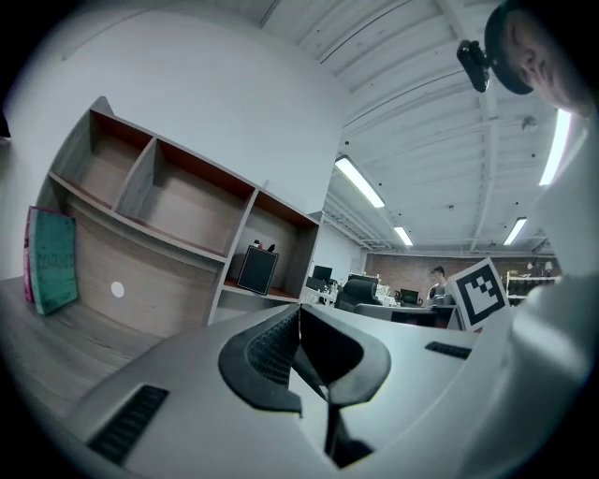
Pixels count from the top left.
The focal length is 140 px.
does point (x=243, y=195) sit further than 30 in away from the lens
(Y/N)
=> N
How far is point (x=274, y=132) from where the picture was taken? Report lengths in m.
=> I'd say 0.545 m.
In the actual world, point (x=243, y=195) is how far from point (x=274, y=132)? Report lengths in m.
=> Best guess: 0.360 m.
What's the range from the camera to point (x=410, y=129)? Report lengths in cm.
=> The camera is 117.6 cm from point (x=410, y=129).
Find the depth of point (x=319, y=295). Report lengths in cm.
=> Close to 285.1 cm.
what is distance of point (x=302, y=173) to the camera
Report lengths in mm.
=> Looks like 628 mm.
